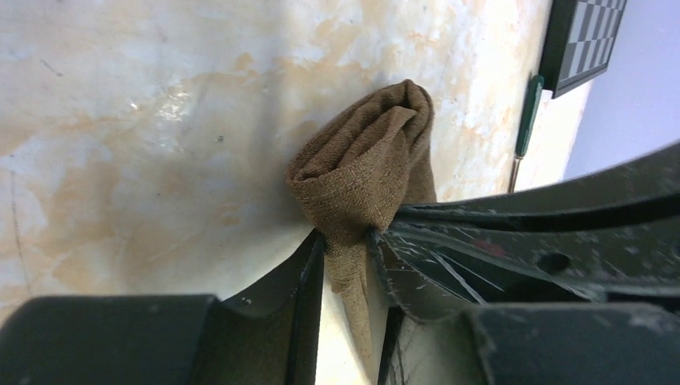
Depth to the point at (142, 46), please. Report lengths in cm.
The depth of the point at (142, 46) is 8.9cm.
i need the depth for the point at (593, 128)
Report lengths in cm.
Relative to the camera, the point at (593, 128) sits at a depth of 65.5cm.
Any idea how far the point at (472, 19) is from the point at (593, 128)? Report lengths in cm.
As the crow flies, the point at (472, 19) to the point at (593, 128) is 58.8cm.
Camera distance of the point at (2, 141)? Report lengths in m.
The camera is separated from the point at (2, 141) by 0.074m.
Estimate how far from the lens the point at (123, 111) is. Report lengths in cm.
The point at (123, 111) lies at roughly 9.0cm from the camera.
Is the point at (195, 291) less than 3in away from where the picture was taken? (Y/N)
N.
